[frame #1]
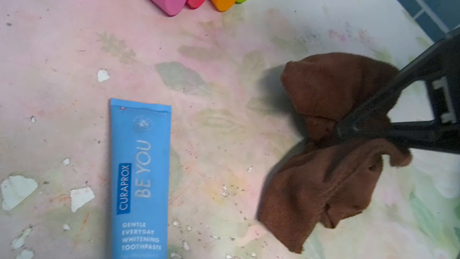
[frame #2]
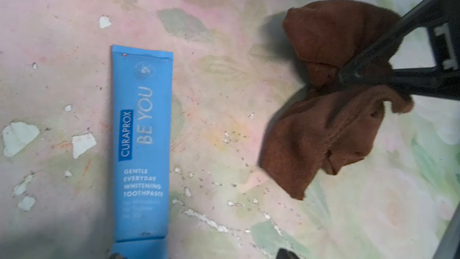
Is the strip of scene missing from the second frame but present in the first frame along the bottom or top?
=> top
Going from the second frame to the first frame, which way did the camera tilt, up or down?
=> up
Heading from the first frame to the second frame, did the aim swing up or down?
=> down
